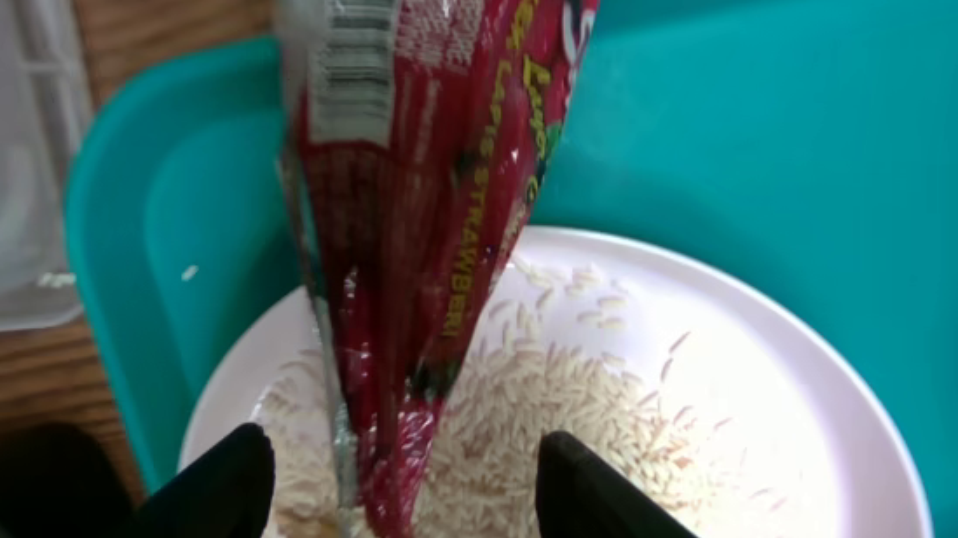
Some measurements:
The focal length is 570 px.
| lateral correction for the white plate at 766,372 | right |
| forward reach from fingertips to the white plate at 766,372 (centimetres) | 3 |
